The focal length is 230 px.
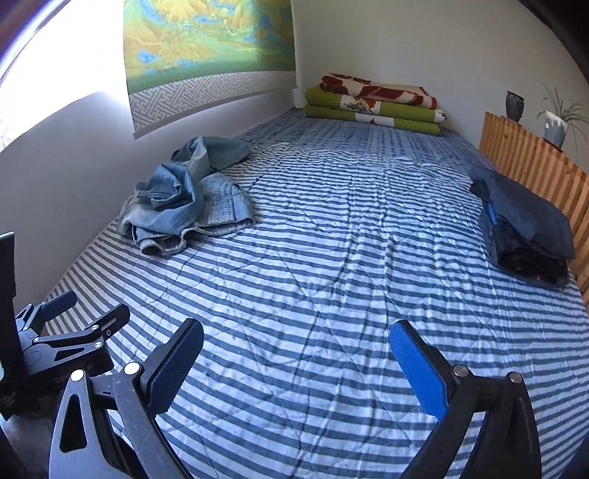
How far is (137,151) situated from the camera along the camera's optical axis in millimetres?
574

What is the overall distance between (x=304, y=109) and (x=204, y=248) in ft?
4.126

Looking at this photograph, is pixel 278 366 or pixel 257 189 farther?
pixel 257 189

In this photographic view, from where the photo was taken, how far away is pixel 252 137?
0.959 m

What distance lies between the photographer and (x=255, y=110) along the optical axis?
1.118 metres

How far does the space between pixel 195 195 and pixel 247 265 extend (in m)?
0.195

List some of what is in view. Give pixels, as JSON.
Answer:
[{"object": "slatted wooden rail", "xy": [534, 162]}]

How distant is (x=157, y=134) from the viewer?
2.041ft

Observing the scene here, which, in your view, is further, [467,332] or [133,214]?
[133,214]

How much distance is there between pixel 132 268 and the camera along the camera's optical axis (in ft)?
1.264

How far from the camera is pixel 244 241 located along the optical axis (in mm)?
413

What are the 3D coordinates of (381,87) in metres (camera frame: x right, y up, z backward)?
(0.498, 0.970, -0.968)

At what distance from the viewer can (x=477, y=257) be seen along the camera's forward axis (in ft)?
1.082

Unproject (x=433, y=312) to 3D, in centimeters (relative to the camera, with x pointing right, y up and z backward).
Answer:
(19.8, -8.0, -27.2)

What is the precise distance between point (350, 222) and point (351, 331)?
0.760 ft

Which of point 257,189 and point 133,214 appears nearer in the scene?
point 133,214

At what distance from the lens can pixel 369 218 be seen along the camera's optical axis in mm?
437

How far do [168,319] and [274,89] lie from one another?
144.0cm
